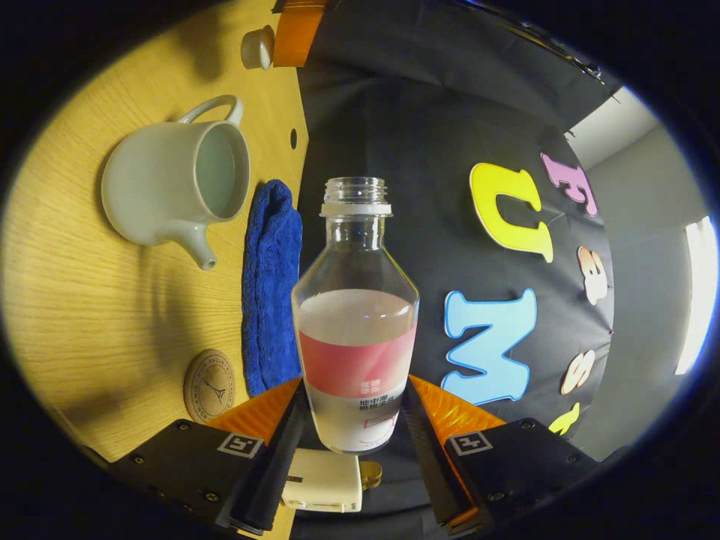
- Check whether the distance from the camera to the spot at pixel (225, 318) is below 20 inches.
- yes
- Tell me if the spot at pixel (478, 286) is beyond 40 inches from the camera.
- no
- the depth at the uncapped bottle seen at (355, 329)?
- 3.4 inches from the camera.
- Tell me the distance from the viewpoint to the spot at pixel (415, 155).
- It's about 23.0 inches away.
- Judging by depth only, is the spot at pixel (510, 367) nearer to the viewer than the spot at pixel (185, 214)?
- no
